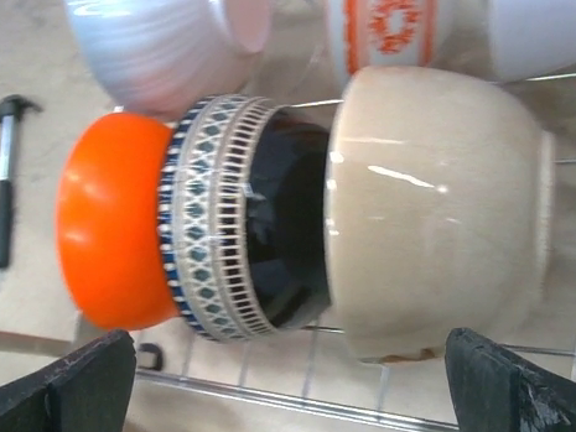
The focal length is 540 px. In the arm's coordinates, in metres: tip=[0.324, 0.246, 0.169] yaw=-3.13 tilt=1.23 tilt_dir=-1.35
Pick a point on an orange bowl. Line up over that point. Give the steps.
Orange bowl: pixel (109, 181)
Where the gripper would land: (443, 385)
Offset right in the image ≈ -0.088 m
Offset up in the image ≈ 0.073 m
Image right, in the arm's axes = (cos(yaw), sin(yaw)) = (cos(-3.13), sin(-3.13)) = (-1.000, -0.012)
Image up, in the arm's axes = (-sin(yaw), cos(yaw)) = (0.012, -1.000)
Move = offset right × image right + offset up × image up = -0.088 × (-1.000, -0.012) + 0.073 × (0.012, -1.000) = (0.089, -0.072) m
New position = tip + move = (0.324, 0.246) + (0.089, -0.072) = (0.413, 0.174) m
Length of the move = √(0.089² + (-0.072)²) = 0.114 m
Lined up to begin with (within 0.02 m)? 0.114 ≥ 0.02, so no
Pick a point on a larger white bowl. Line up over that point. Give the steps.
Larger white bowl: pixel (171, 35)
Where the gripper would land: (443, 385)
Offset right in the image ≈ -0.066 m
Offset up in the image ≈ 0.140 m
Image right, in the arm's axes = (cos(yaw), sin(yaw)) = (cos(-3.13), sin(-3.13)) = (-1.000, -0.012)
Image up, in the arm's axes = (-sin(yaw), cos(yaw)) = (0.012, -1.000)
Move = offset right × image right + offset up × image up = -0.066 × (-1.000, -0.012) + 0.140 × (0.012, -1.000) = (0.068, -0.139) m
New position = tip + move = (0.324, 0.246) + (0.068, -0.139) = (0.392, 0.107) m
Length of the move = √(0.068² + (-0.139)²) = 0.155 m
Lined up to begin with (within 0.02 m)? 0.155 ≥ 0.02, so no
